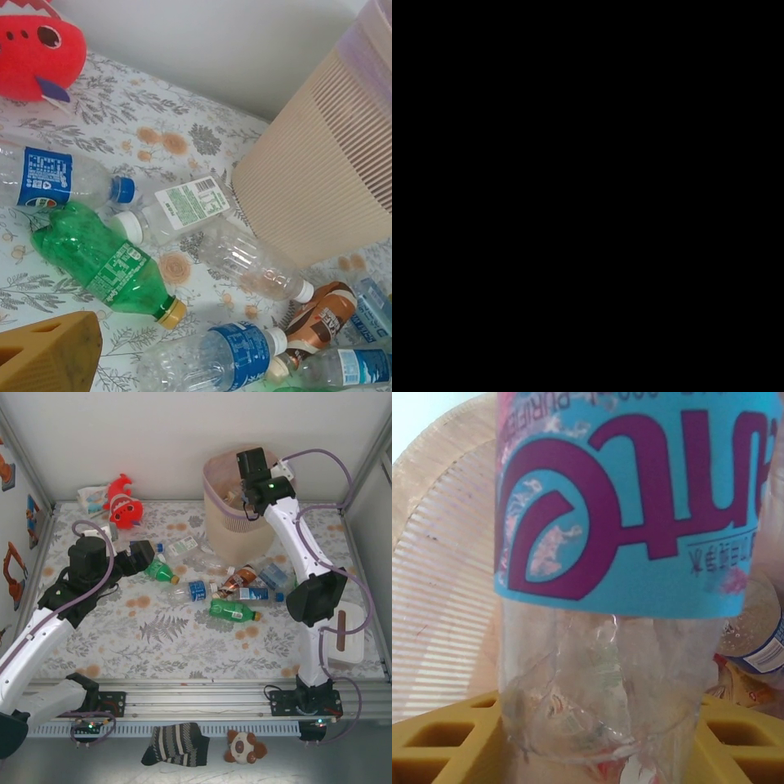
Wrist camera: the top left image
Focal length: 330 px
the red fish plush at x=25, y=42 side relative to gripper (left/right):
left
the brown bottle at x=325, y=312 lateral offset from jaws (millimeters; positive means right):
+104
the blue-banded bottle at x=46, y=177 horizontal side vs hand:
left
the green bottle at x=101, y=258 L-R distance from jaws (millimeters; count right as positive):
-133
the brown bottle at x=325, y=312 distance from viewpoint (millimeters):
427
